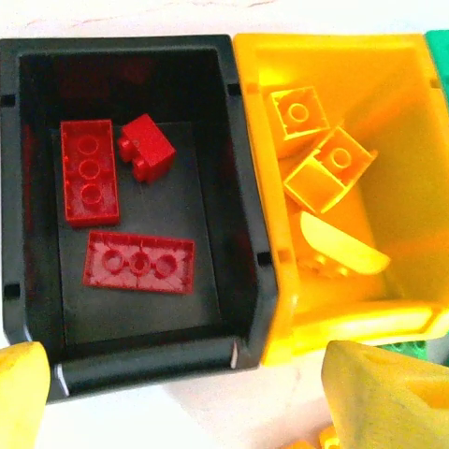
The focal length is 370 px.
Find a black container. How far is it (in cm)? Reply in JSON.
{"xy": [107, 339], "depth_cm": 22.5}
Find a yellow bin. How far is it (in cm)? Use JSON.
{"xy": [372, 86], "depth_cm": 24.4}
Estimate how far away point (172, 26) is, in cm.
28.7
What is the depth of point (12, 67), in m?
0.18
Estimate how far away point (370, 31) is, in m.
0.31
